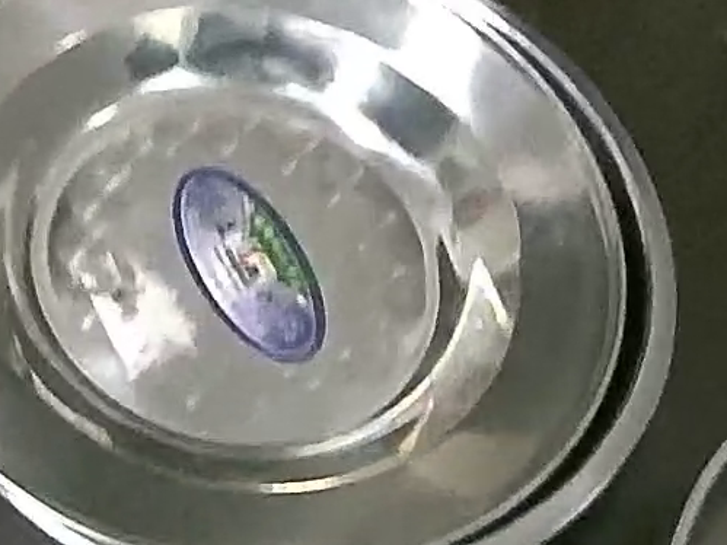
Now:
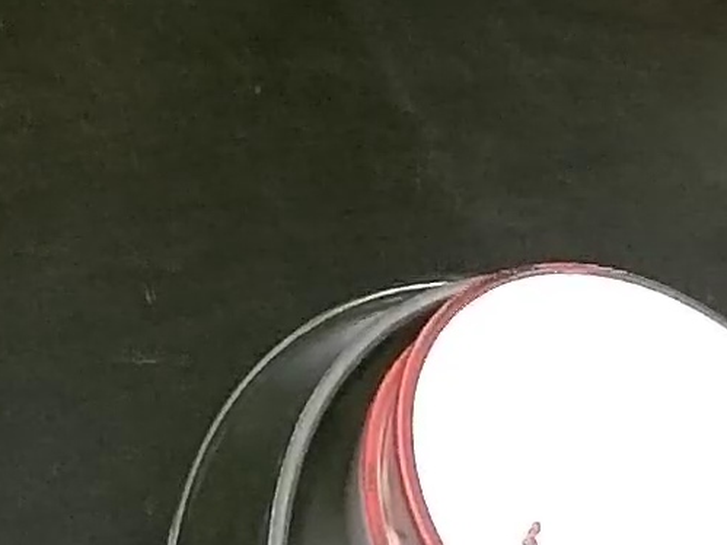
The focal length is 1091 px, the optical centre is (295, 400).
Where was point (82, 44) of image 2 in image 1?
out of view
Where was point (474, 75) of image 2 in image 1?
out of view
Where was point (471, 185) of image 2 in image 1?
out of view
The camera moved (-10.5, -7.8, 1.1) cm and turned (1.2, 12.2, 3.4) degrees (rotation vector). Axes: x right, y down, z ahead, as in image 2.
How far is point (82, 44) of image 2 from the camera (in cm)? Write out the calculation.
Same point in image 1: out of view, so can't triangulate
Depth ≈ 26.9 cm
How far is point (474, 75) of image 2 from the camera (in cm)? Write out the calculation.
Same point in image 1: out of view, so can't triangulate
Depth ≈ 31.6 cm
